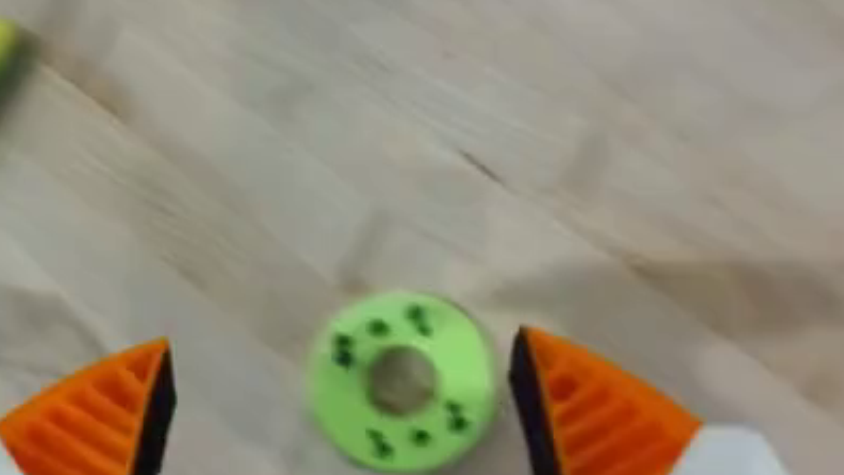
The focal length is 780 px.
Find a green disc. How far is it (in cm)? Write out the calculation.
Location: (402, 366)
Endpoints: (306, 381), (492, 381)
Span in pixels = 492 − 306 = 186 px
True span ≈ 8.9 cm
Depth = focal length × true span / span in pixels = 780 × 8.9 / 186 = 37.3 cm
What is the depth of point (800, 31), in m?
0.351
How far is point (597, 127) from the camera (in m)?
0.372
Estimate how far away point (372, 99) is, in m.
0.396
